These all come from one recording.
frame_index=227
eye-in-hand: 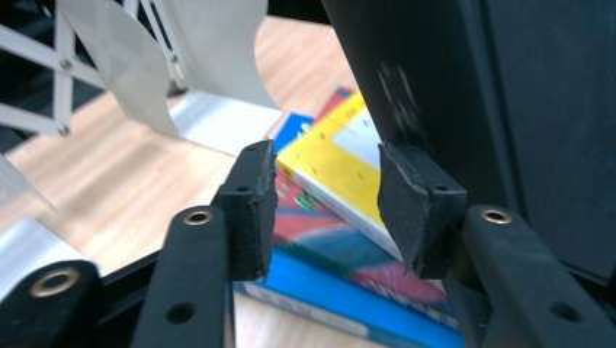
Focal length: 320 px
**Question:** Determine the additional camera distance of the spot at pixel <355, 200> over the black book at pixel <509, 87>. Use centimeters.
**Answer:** 10.5 centimetres

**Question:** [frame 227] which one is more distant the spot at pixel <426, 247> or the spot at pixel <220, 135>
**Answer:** The spot at pixel <220, 135>

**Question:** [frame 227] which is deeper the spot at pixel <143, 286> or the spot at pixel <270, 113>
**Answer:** The spot at pixel <270, 113>

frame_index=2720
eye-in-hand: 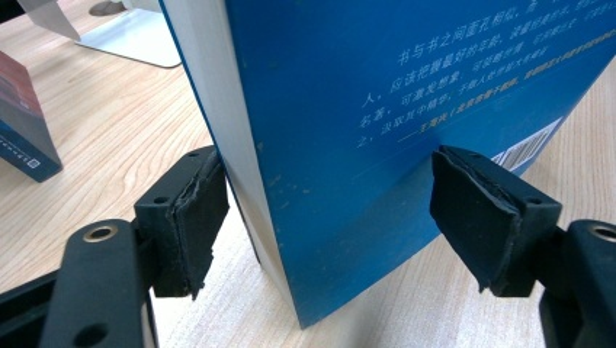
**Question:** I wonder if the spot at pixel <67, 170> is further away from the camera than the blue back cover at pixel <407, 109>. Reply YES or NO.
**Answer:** YES

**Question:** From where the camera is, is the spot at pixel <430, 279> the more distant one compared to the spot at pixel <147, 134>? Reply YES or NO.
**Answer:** NO

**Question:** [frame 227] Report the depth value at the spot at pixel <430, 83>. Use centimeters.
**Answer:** 10.9 centimetres

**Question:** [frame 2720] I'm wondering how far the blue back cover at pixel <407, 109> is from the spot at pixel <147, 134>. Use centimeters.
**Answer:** 20.2 centimetres

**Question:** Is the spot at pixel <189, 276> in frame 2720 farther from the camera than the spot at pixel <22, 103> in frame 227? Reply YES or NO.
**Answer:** NO

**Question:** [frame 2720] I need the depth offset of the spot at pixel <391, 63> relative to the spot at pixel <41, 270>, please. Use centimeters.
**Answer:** -9.9 centimetres

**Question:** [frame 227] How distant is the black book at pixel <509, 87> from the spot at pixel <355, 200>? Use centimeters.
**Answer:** 11.9 centimetres

